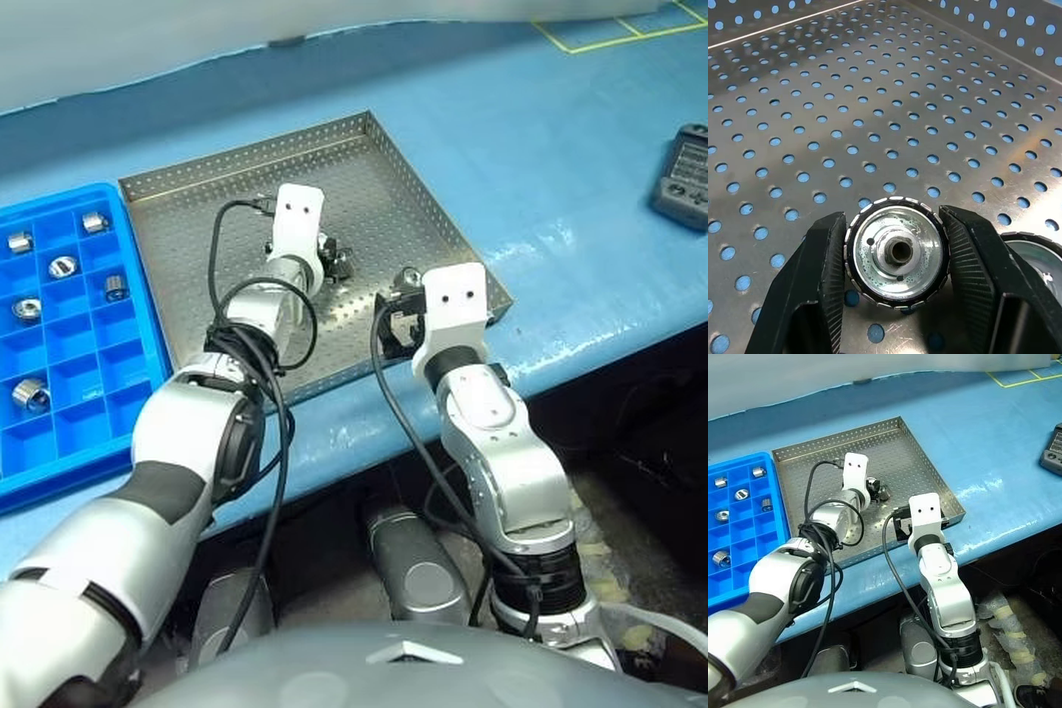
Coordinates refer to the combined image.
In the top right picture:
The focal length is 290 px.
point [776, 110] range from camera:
7.5 inches
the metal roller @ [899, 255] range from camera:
4.1 inches
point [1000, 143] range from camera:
7.3 inches
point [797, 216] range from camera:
5.7 inches
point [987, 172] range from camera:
6.7 inches
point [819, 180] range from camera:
6.2 inches
